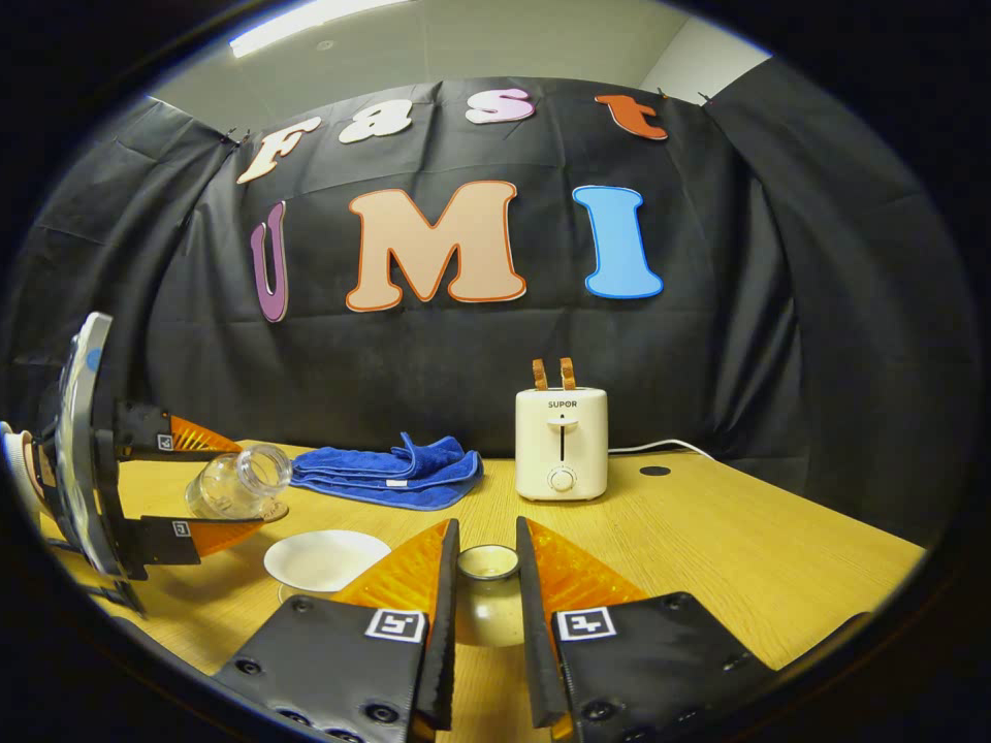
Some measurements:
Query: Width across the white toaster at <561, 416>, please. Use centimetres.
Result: 12.4
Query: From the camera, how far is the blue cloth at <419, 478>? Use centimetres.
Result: 50.8
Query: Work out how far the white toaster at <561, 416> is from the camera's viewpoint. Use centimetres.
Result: 41.4
